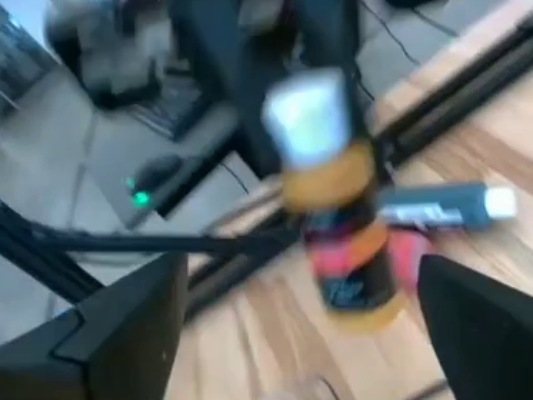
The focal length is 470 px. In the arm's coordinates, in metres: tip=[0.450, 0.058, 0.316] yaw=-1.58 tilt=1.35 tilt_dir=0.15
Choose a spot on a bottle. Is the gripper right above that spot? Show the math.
Bottle: pixel (327, 159)
Where the gripper would land: below the image
Offset right in the image ≈ 0.007 m
Offset up in the image ≈ 0.055 m
Image right, in the arm's axes = (cos(yaw), sin(yaw)) = (cos(-1.58), sin(-1.58)) = (-0.009, -1.000)
Image up, in the arm's axes = (-sin(yaw), cos(yaw)) = (1.000, -0.009)
Move = offset right × image right + offset up × image up = 0.007 × (-0.009, -1.000) + 0.055 × (1.000, -0.009) = (0.055, -0.007) m
Goal = tip + move = (0.450, 0.058) + (0.055, -0.007) = (0.505, 0.051) m
Length of the move = √(0.055² + (-0.007)²) = 0.055 m
Lined up (within 0.02 m)? 0.055 ≥ 0.02, so no
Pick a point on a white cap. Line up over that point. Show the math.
White cap: pixel (306, 109)
Where the gripper would land: below the image
Offset right in the image ≈ 0.009 m
Offset up in the image ≈ 0.062 m
Image right, in the arm's axes = (cos(yaw), sin(yaw)) = (cos(-1.58), sin(-1.58)) = (-0.009, -1.000)
Image up, in the arm's axes = (-sin(yaw), cos(yaw)) = (1.000, -0.009)
Move = offset right × image right + offset up × image up = 0.009 × (-0.009, -1.000) + 0.062 × (1.000, -0.009) = (0.062, -0.010) m
Goal = tip + move = (0.450, 0.058) + (0.062, -0.010) = (0.512, 0.048) m
Length of the move = √(0.062² + (-0.010)²) = 0.063 m
Lined up before moving (within 0.02 m)? 0.063 ≥ 0.02, so no
